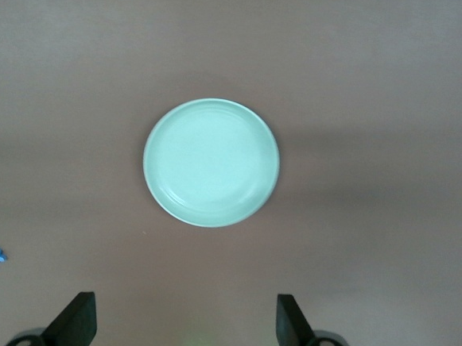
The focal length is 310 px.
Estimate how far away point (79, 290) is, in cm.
56.9
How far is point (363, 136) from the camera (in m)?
0.467
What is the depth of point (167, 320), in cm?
59.5
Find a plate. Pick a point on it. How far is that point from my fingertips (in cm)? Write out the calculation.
Where the fingertips would meet: at (189, 301), depth: about 16.4 cm
Plate: at (211, 159), depth: about 47.3 cm
Ahead = object depth - fingertip depth = 47.3 - 16.4 = 30.9 cm
Right of the fingertips: about 1.4 cm
Down from the fingertips: about -10.5 cm
Total distance = sqrt(ahead^2 + right^2 + down^2) = sqrt(30.9^2 + 1.4^2 + (-10.5)^2) = 32.7 cm
